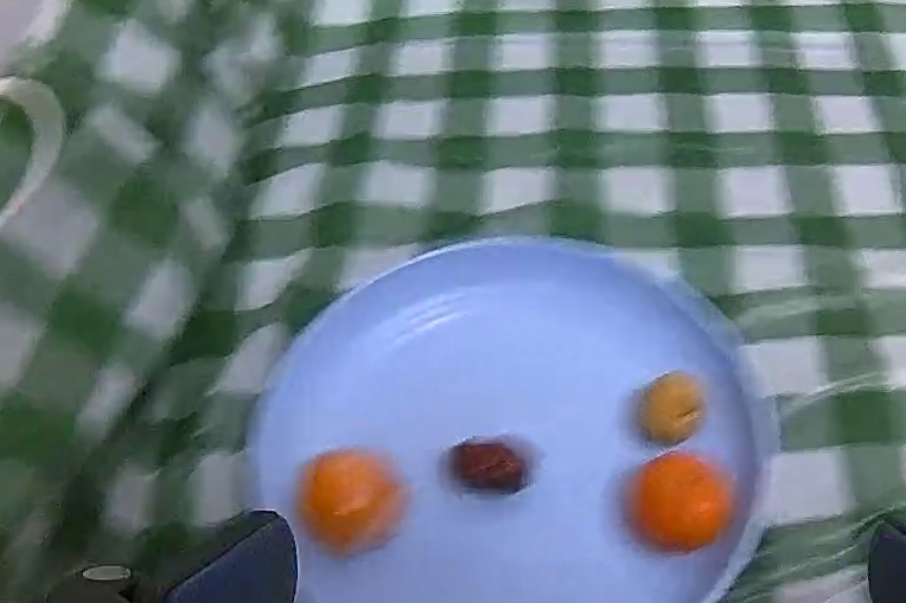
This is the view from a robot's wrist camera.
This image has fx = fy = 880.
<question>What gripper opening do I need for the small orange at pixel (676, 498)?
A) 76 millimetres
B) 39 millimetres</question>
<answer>B</answer>
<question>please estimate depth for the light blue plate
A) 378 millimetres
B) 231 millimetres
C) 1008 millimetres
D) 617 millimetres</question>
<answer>A</answer>
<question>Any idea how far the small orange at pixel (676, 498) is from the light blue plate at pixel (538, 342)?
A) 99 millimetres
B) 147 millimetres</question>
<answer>A</answer>
